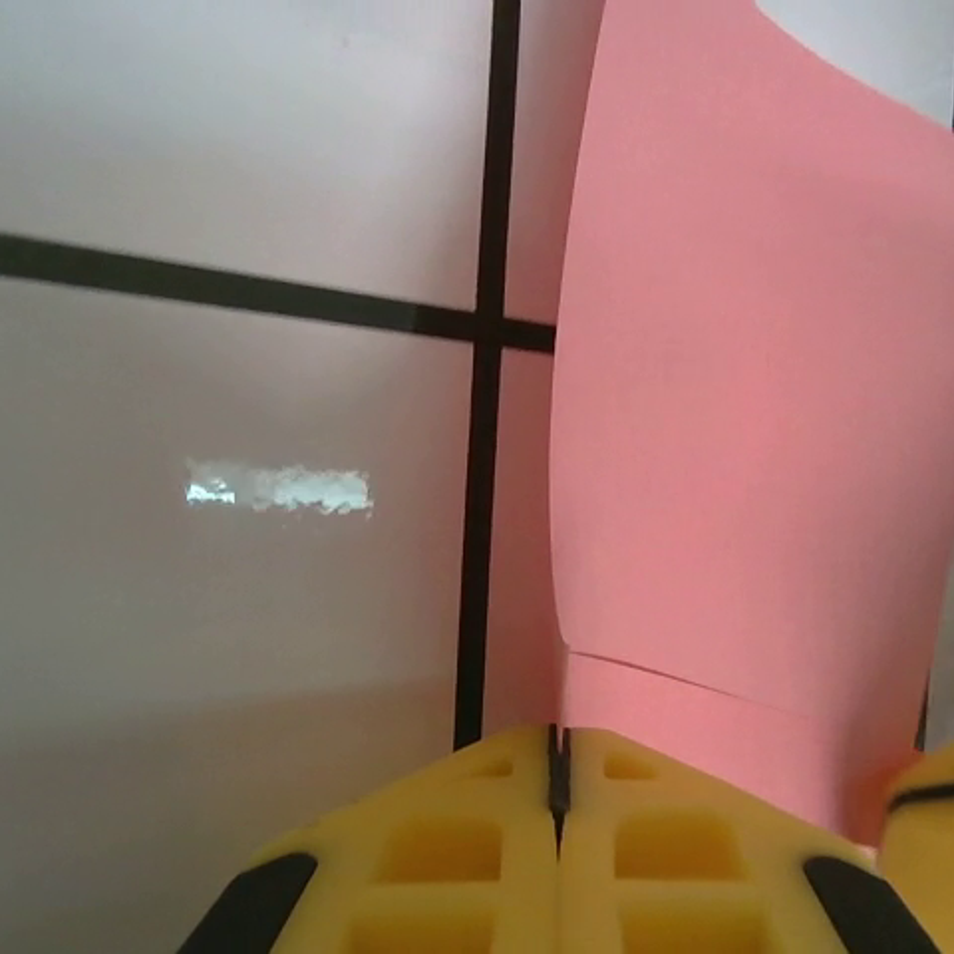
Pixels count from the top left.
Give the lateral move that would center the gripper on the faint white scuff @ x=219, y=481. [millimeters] 36 mm left.
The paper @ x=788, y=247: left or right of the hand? Right.
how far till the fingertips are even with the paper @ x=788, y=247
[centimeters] 5.9 cm.
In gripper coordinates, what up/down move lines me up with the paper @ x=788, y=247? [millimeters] 50 mm up.
